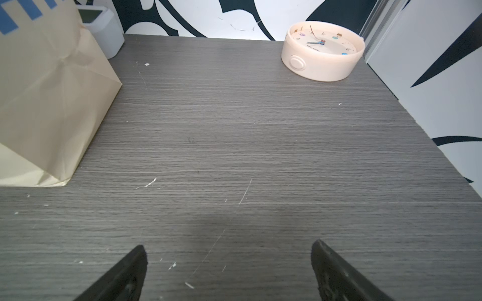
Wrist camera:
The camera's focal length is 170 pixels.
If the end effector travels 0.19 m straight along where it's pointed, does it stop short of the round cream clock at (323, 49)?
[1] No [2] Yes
[2]
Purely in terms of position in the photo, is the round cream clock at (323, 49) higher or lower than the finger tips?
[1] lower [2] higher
[2]
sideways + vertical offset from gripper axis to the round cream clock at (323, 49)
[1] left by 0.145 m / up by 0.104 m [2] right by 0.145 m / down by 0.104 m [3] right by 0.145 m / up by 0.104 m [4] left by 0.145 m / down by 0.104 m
[3]
